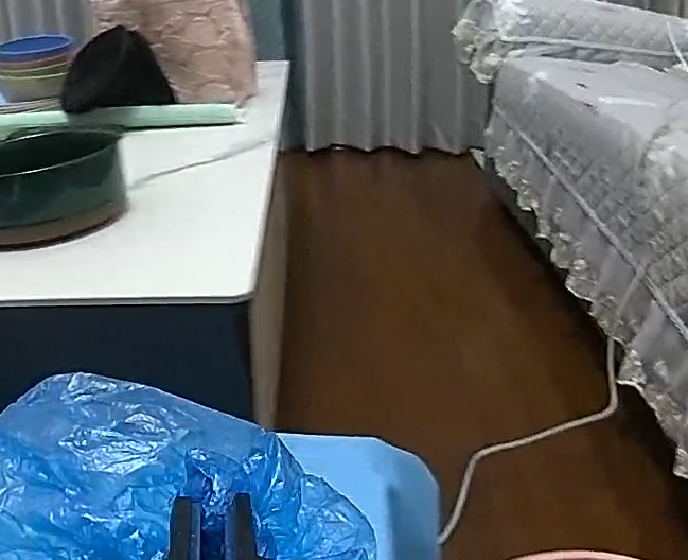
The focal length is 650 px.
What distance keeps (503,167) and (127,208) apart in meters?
1.221

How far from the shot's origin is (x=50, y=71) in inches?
32.07

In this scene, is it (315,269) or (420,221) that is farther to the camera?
(420,221)

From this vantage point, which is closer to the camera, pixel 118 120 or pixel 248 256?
pixel 248 256

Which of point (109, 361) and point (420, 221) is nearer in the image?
point (109, 361)

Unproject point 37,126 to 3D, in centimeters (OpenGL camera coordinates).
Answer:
(-38.0, 20.6, -75.1)

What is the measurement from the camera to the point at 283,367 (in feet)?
3.472

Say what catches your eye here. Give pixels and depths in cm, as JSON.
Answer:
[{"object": "blue bag", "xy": [104, 491], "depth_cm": 13.1}]

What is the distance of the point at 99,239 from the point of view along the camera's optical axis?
0.442 m

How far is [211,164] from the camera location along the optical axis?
0.613 m

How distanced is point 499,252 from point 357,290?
15.63 inches

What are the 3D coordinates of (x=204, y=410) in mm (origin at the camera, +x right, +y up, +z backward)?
(-35, -33, -159)

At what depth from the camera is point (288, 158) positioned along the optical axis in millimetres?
2174

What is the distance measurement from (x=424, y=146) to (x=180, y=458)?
2.213 meters

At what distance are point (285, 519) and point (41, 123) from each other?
75.8 centimetres

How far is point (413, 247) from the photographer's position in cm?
151.6

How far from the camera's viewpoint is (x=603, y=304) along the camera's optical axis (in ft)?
3.272

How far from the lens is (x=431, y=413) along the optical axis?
0.957 metres
